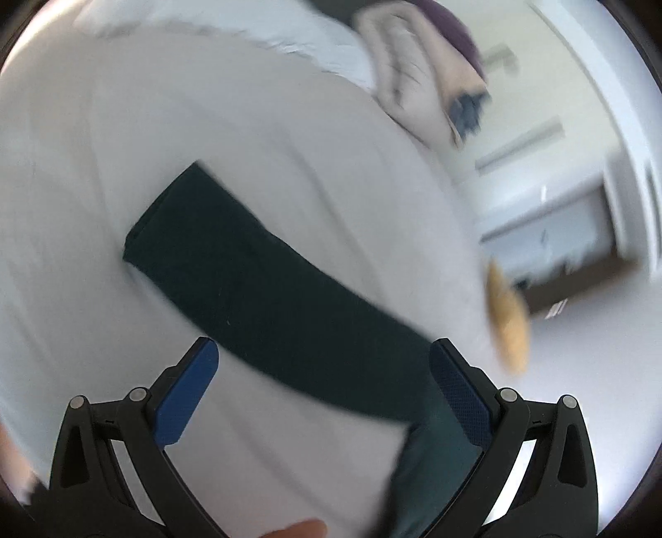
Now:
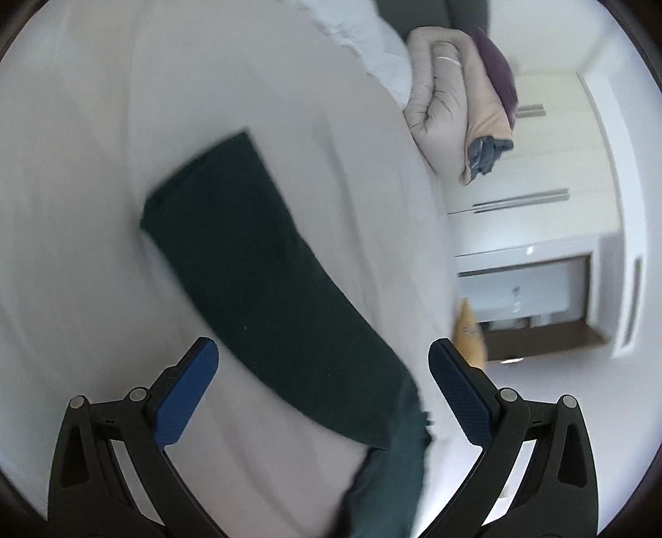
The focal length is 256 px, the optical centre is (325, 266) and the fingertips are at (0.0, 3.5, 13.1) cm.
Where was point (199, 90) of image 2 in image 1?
[150, 139]
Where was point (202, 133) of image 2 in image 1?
[164, 175]
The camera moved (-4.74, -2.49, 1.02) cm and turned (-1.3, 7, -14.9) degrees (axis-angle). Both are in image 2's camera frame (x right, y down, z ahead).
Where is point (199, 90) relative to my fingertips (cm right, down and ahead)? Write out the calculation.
Same point in image 1: (150, 139)
Lens distortion: too large to triangulate
Depth ~ 13.6 cm
Right of the camera ~ -9.1 cm
Down from the camera ~ -12.8 cm
Offset = (right, down, depth) - fingertips = (-9.1, -12.8, 13.6) - (0.0, 3.5, 13.1) = (-9.1, -16.3, 0.5) cm
Would the fingertips close on that exact spot? no
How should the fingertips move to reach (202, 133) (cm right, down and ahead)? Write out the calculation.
Same point in image 1: (164, 175)
Lens distortion: too large to triangulate
Depth ~ 14.1 cm
Right of the camera ~ -8.2 cm
Down from the camera ~ -9.0 cm
Offset = (right, down, depth) - fingertips = (-8.2, -9.0, 14.1) - (0.0, 3.5, 13.1) = (-8.2, -12.5, 1.0) cm
Would the fingertips close on that exact spot? no
